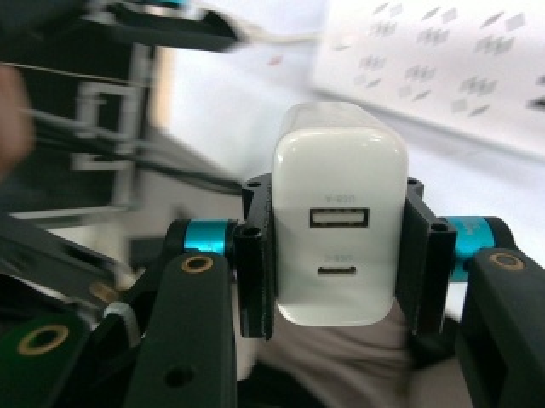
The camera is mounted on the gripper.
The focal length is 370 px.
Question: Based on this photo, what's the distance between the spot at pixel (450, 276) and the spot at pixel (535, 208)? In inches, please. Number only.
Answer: 7.8

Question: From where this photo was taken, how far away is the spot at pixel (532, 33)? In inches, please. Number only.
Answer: 8.1

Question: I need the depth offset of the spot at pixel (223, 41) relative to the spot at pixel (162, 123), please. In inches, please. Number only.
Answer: -13.0

